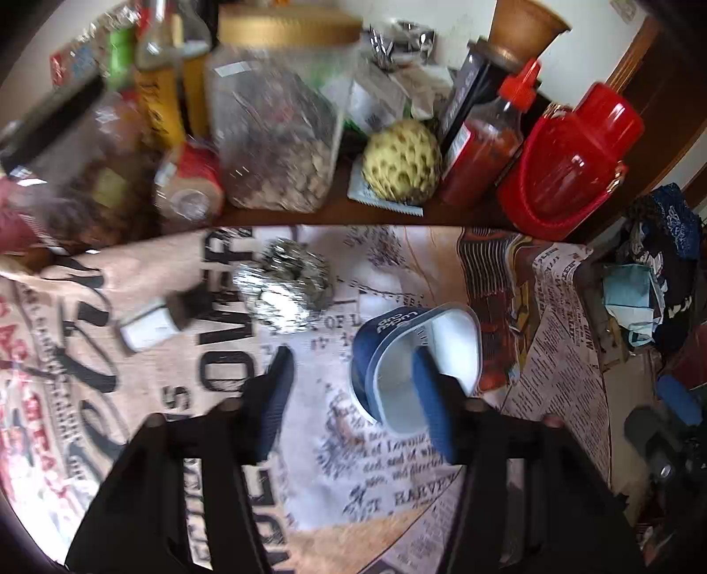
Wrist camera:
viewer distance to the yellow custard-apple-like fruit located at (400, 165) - 196 millimetres
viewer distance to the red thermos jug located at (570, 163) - 164 millimetres
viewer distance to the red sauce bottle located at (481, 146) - 202 millimetres
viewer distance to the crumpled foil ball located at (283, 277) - 144 millimetres
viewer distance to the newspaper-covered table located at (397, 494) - 138 millimetres
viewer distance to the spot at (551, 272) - 256 millimetres
